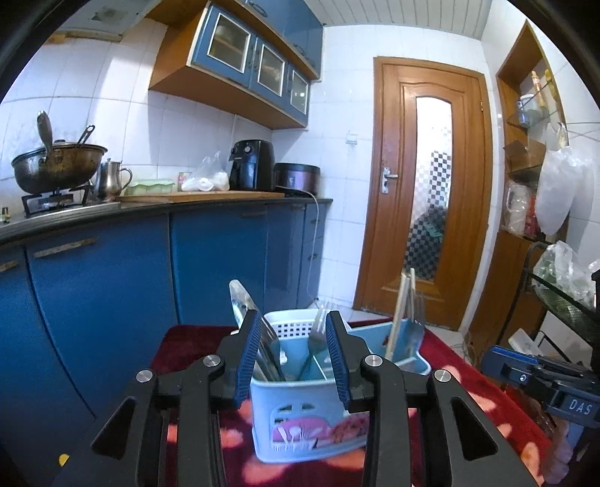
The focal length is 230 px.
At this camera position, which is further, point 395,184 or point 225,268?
point 395,184

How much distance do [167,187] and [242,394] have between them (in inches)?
41.26

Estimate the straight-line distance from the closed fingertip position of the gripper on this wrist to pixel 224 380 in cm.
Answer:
6.5

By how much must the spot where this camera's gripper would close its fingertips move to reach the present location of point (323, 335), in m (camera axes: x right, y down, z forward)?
(0.027, 0.041, 0.081)

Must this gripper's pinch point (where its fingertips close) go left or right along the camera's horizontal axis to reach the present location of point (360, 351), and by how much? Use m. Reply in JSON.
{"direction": "right", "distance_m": 0.026}

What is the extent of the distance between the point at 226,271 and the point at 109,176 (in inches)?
23.22

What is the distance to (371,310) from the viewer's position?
1.651 meters

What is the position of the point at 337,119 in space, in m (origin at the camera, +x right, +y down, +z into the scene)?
(0.300, -0.983, 1.439)

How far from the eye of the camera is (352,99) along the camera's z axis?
1352mm

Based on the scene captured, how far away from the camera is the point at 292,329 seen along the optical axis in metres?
0.359

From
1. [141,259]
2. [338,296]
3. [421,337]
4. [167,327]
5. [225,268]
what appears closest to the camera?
[421,337]

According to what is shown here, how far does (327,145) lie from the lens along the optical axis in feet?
4.985

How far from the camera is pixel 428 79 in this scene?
1.065m

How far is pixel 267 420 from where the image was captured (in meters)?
0.158

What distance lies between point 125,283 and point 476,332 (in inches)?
69.54

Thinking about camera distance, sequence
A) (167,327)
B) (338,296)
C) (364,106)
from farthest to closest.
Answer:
(338,296) → (364,106) → (167,327)

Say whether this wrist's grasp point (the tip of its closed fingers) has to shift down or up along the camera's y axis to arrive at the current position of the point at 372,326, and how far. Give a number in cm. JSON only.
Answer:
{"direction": "down", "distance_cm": 4.2}

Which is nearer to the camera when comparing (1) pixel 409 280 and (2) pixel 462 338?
(1) pixel 409 280

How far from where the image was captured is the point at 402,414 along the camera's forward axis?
0.051m

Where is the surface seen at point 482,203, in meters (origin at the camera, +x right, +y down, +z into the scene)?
(1.238, -0.353, 1.138)

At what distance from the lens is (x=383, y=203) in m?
1.450

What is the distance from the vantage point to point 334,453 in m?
0.186

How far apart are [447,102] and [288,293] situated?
5.539ft

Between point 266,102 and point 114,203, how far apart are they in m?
1.024

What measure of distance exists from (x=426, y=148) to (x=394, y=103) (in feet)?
1.279

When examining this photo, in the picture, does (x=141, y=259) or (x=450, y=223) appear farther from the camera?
(x=450, y=223)

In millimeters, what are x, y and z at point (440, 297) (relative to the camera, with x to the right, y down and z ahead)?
(1035, 291, 1400)
